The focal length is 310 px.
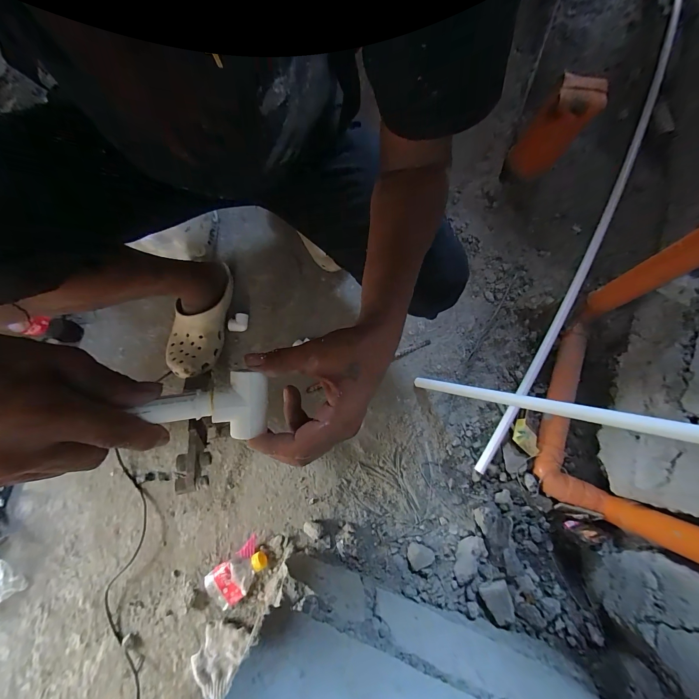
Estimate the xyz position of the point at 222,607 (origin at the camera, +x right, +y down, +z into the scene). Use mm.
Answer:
(-246, 502, 595)

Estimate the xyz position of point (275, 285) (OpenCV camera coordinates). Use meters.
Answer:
(-0.181, -0.158, 0.752)

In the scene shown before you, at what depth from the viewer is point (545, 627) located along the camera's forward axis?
1.935 ft

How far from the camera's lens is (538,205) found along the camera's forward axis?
2.790ft

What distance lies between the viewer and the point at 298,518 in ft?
2.071

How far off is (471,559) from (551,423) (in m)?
0.357

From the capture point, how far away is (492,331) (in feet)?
2.459

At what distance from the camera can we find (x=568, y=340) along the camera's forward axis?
78.1cm

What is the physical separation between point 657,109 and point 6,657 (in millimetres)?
2042

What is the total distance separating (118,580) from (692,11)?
2149 mm

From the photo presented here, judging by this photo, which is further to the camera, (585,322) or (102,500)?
(585,322)

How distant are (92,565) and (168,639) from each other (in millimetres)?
219

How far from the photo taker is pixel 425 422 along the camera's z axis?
0.686 meters

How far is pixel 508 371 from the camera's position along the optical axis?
0.762m

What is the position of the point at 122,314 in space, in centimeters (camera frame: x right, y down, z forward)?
(-56.2, -8.6, 75.8)

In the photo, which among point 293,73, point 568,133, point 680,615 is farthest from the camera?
point 568,133

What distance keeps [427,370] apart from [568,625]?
21.71 inches

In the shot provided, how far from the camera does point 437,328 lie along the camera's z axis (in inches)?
28.88

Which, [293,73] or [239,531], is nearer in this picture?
[293,73]

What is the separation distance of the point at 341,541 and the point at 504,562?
12.66 inches

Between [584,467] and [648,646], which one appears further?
[584,467]

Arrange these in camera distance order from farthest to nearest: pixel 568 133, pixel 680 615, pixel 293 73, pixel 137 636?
pixel 568 133 > pixel 137 636 > pixel 680 615 > pixel 293 73

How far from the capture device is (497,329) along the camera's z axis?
75.1 centimetres
